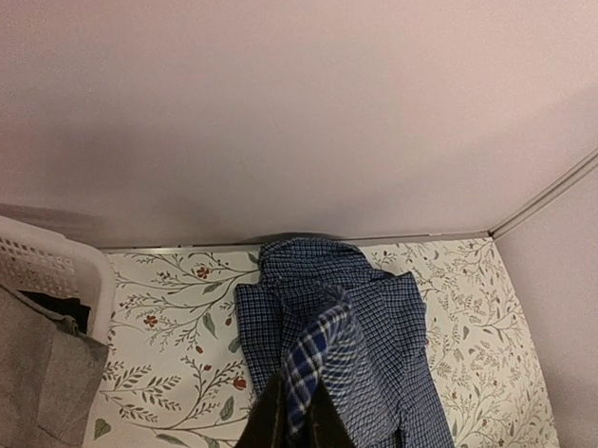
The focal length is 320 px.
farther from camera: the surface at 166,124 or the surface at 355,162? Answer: surface at 355,162
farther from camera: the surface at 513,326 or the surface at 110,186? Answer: surface at 513,326
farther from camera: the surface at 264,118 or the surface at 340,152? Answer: surface at 340,152
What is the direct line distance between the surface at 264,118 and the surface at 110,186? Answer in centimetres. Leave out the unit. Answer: 16.2
